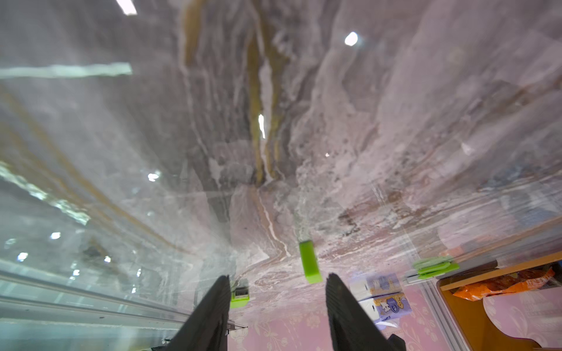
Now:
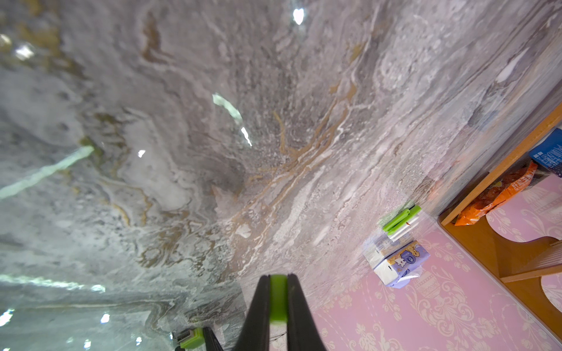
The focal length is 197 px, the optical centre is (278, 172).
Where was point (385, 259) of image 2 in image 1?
[372, 298]
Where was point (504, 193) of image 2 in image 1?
[517, 286]
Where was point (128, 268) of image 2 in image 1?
[333, 211]
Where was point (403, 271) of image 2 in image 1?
[385, 316]
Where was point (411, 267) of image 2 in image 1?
[393, 315]
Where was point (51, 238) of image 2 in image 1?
[373, 156]
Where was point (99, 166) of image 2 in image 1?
[485, 114]
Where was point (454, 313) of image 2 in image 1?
out of view
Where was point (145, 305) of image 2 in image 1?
[277, 250]
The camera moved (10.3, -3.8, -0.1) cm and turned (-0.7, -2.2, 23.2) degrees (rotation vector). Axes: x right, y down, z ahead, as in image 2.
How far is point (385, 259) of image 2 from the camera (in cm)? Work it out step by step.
In image 1: (372, 298)
Lens distortion: small, but non-square pixels can throw off triangulation
Depth ≈ 59.3 cm
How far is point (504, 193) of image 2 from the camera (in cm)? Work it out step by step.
In image 1: (517, 286)
Lens distortion: small, but non-square pixels can throw off triangulation
Depth ≈ 37.2 cm
